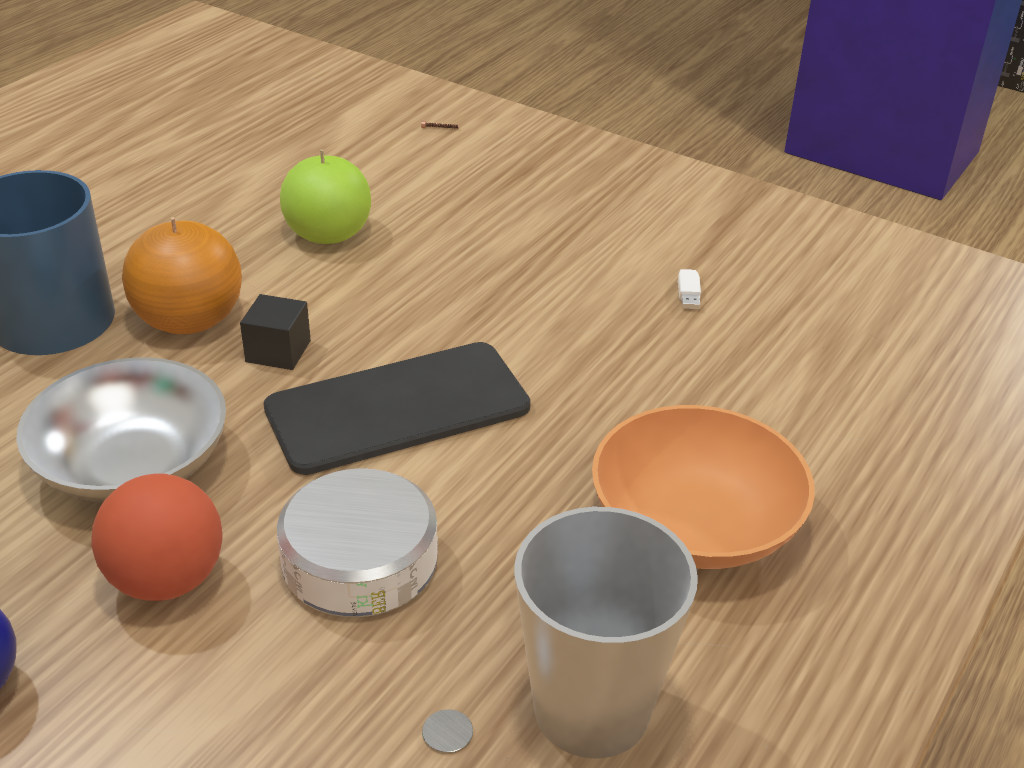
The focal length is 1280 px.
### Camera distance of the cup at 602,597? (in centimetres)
62.5

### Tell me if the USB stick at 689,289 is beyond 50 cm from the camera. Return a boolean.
True

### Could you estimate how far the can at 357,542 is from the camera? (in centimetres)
66.7

